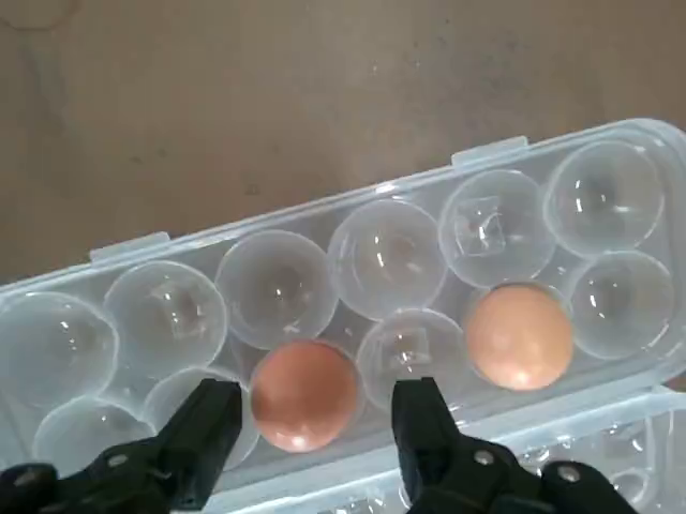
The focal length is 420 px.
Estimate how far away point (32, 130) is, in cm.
18.2
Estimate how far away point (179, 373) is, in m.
0.179
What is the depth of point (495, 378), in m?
0.165
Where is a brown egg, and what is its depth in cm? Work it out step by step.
Location: (303, 401)
Edges: (304, 341), (304, 451)
Size in the image = 451 − 341 = 110 px
Physical size ≈ 4.2 cm
Depth = focal length × physical size ÷ size in the image = 420 × 4.2 ÷ 110 = 16.0 cm
